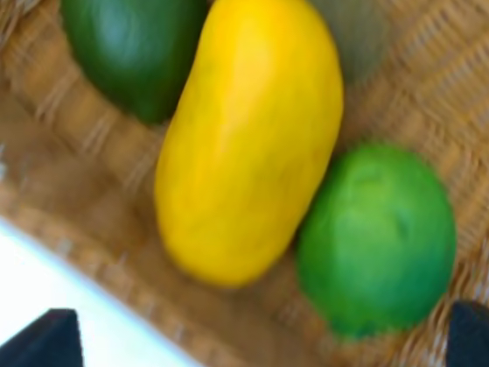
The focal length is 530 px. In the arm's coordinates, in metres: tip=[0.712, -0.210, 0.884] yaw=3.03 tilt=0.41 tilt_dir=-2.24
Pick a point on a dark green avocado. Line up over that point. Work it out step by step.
Dark green avocado: pixel (136, 41)
Going straight down, the gripper lands at: (209, 267)
Gap right in the image ≈ -0.026 m
Gap up in the image ≈ 0.085 m
Image right, in the arm's axes = (cos(yaw), sin(yaw)) = (cos(3.03), sin(3.03)) = (-0.994, 0.111)
Image up, in the arm's axes = (-sin(yaw), cos(yaw)) = (-0.111, -0.994)
Move = gap right * image right + gap up * image up = -0.026 * (-0.994, 0.111) + 0.085 * (-0.111, -0.994) = (0.016, -0.087) m
New position = tip + move = (0.712, -0.210) + (0.016, -0.087) = (0.728, -0.297) m
Distance to move = sqrt(0.016^2 + (-0.087)^2) = 0.088 m
Lined up to begin with (within 0.02 m)? 0.088 >= 0.02, so no
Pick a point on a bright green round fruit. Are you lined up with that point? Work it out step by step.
Bright green round fruit: pixel (379, 238)
Going straight down, the gripper lands at: (209, 267)
Gap right in the image ≈ 0.064 m
Gap up in the image ≈ 0.011 m
Image right, in the arm's axes = (cos(yaw), sin(yaw)) = (cos(3.03), sin(3.03)) = (-0.994, 0.111)
Image up, in the arm's axes = (-sin(yaw), cos(yaw)) = (-0.111, -0.994)
Move = gap right * image right + gap up * image up = 0.064 * (-0.994, 0.111) + 0.011 * (-0.111, -0.994) = (-0.065, -0.004) m
New position = tip + move = (0.712, -0.210) + (-0.065, -0.004) = (0.647, -0.214) m
Distance to move = sqrt((-0.065)^2 + (-0.004)^2) = 0.065 m
Lined up (within 0.02 m)? 0.065 >= 0.02, so no
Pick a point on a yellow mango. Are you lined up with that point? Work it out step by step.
Yellow mango: pixel (248, 133)
Going straight down, the gripper lands at: (209, 267)
Gap right in the image ≈ 0.011 m
Gap up in the image ≈ 0.051 m
Image right, in the arm's axes = (cos(yaw), sin(yaw)) = (cos(3.03), sin(3.03)) = (-0.994, 0.111)
Image up, in the arm's axes = (-sin(yaw), cos(yaw)) = (-0.111, -0.994)
Move = gap right * image right + gap up * image up = 0.011 * (-0.994, 0.111) + 0.051 * (-0.111, -0.994) = (-0.017, -0.049) m
New position = tip + move = (0.712, -0.210) + (-0.017, -0.049) = (0.695, -0.259) m
Distance to move = sqrt((-0.017)^2 + (-0.049)^2) = 0.052 m
Lined up (within 0.02 m)? 0.052 >= 0.02, so no
